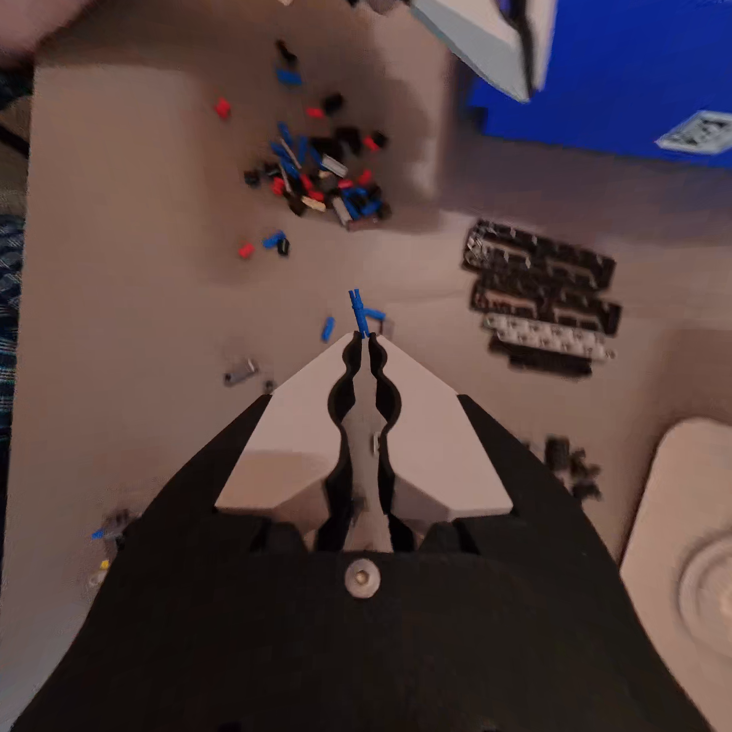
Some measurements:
The black beam frames at (x=543, y=285) are at a depth of 0.214 meters.
The blue connector pin at (x=360, y=310) sits 0.153 meters from the camera.
The image puts the spot at (x=235, y=13) at a depth of 0.210 meters.
Looking through the camera, the spot at (x=30, y=480) is about 0.210 meters away.
The spot at (x=356, y=406) lies at roughly 0.218 meters from the camera.
The spot at (x=75, y=349) sits 0.210 meters from the camera.
In camera coordinates, the spot at (x=66, y=275) has a depth of 0.209 meters.
